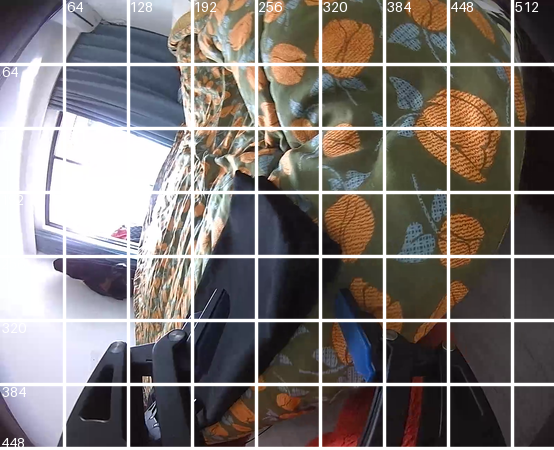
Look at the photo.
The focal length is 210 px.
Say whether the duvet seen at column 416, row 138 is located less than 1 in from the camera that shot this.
no
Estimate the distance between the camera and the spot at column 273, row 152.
About 8.9 in.
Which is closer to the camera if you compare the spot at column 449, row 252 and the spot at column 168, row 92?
The closer one is the spot at column 449, row 252.
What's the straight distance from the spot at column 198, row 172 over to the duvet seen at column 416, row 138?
21.0 in
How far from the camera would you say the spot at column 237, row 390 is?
Roughly 6.8 in from the viewpoint.
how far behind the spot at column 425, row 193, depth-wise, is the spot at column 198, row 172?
I'd say 17.1 in.
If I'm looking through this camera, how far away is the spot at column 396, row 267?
Depth: 3.6 in.
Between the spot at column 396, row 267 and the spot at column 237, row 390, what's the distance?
About 7.5 in.
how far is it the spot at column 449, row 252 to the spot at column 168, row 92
Around 102.6 in.
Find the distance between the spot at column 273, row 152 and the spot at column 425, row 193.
That's roughly 7.0 in.
